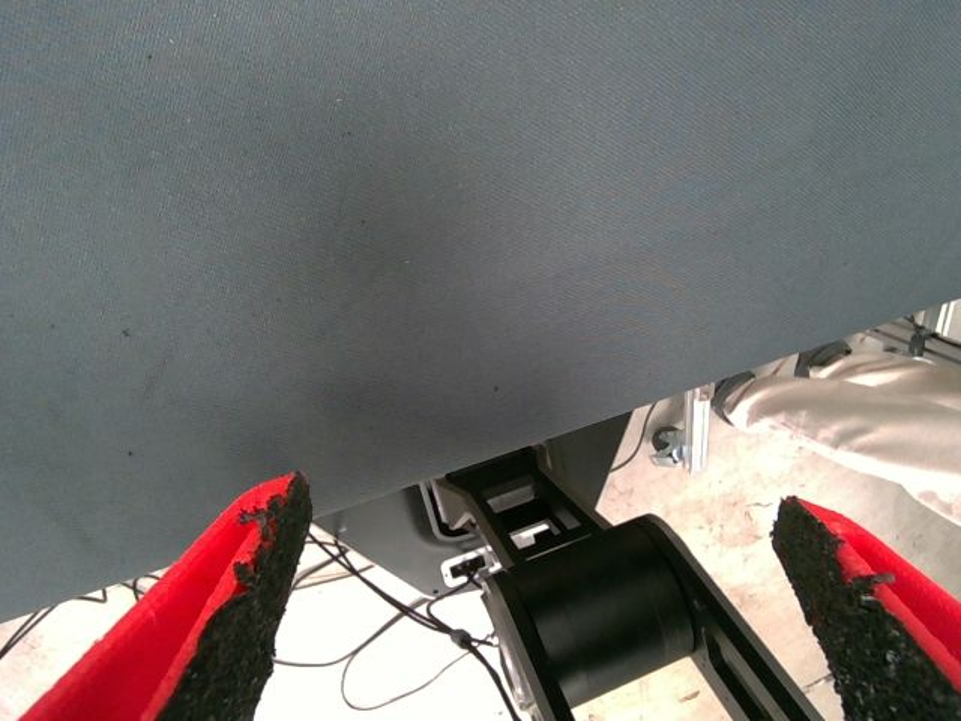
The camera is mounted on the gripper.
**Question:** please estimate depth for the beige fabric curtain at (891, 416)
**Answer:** 114.5 cm.

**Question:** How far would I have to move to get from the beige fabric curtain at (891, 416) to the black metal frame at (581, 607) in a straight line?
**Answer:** 99.8 cm.

